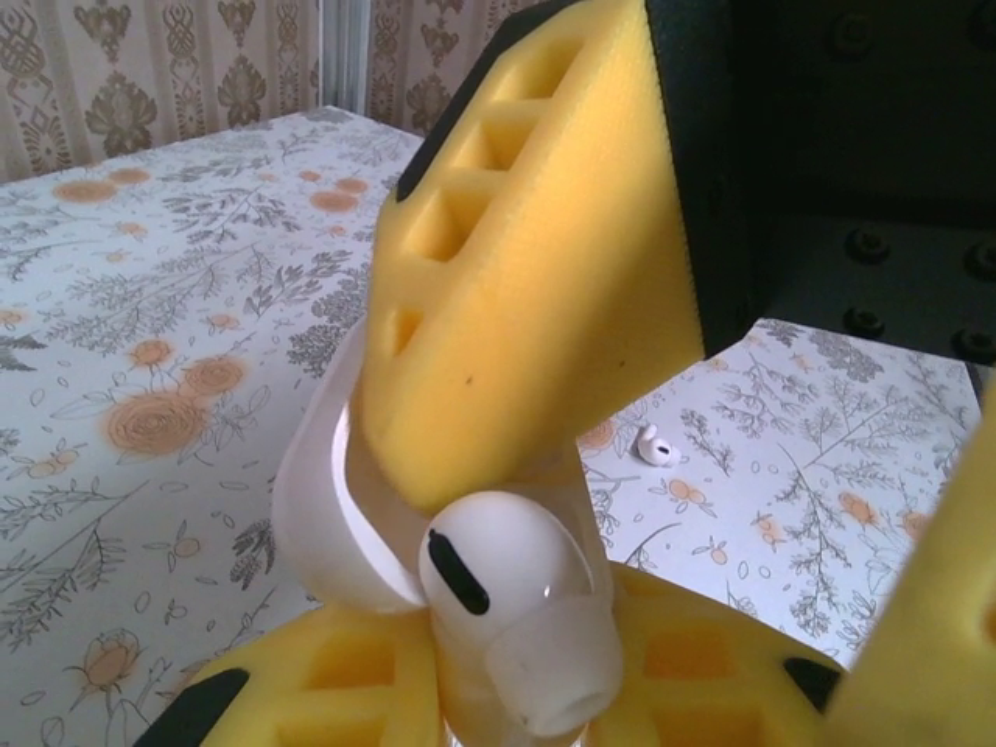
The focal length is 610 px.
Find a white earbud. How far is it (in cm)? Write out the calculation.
Location: (655, 450)
Endpoints: (640, 433), (671, 466)
Span in the image = √((671 - 640)² + (466 - 433)²) = 45 px
Actual span ≈ 2.5 cm
Depth = focal length × actual span / span in the image = 610 × 2.5 / 45 = 33.9 cm
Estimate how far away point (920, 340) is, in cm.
9.5
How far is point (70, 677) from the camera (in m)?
0.199
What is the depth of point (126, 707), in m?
0.196
